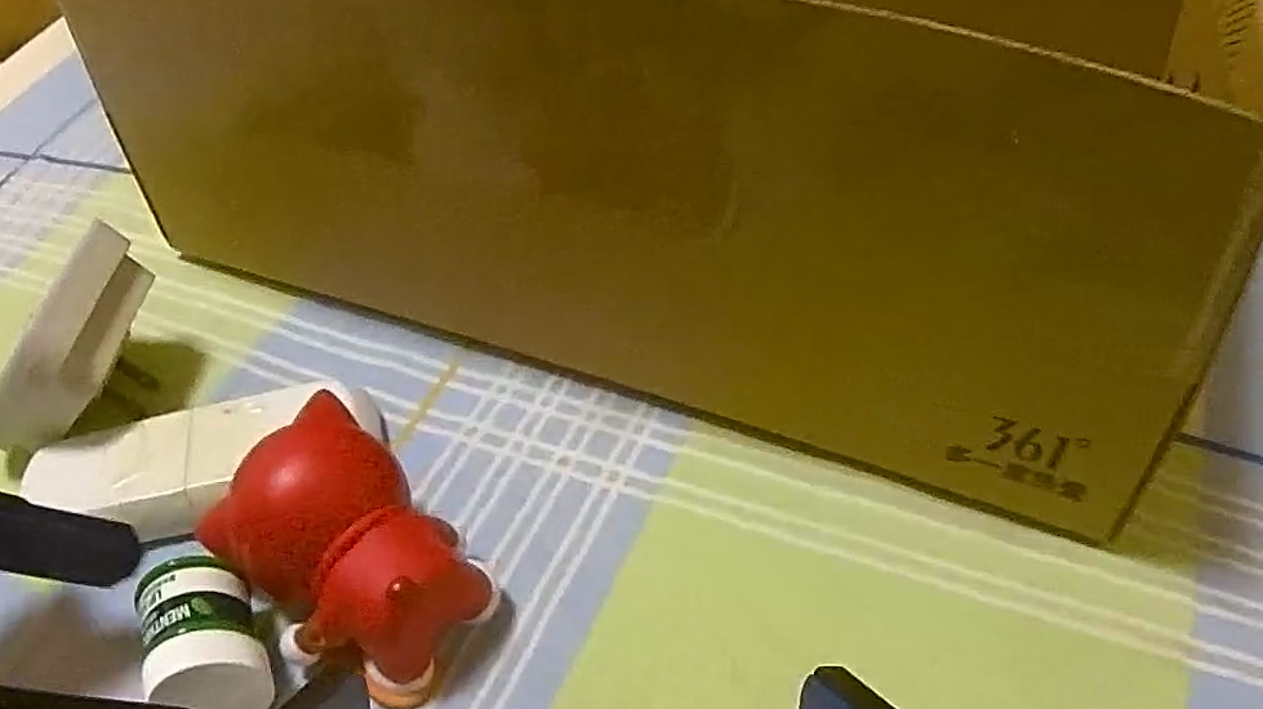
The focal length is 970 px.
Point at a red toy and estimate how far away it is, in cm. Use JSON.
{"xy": [316, 517], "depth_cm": 21.0}
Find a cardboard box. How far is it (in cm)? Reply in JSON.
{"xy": [861, 116], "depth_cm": 16.6}
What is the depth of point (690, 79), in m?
0.177
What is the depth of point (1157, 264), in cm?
15.7
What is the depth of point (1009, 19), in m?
0.322
